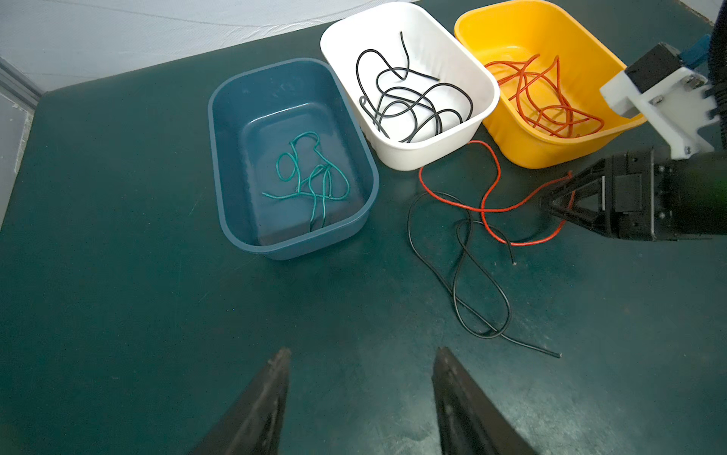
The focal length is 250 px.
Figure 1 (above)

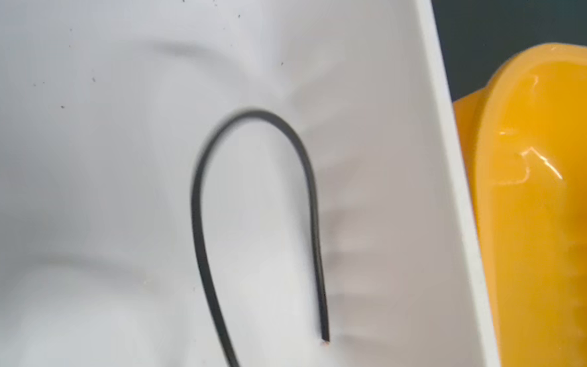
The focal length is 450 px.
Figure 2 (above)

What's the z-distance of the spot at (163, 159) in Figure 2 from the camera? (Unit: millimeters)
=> I'd say 159 mm.
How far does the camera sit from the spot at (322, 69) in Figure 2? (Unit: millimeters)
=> 173 mm or so.
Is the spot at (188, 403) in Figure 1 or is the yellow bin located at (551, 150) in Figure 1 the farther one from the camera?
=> The yellow bin located at (551, 150) in Figure 1, I'd say.
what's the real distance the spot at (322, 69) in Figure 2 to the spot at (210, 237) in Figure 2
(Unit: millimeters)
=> They're about 70 mm apart.
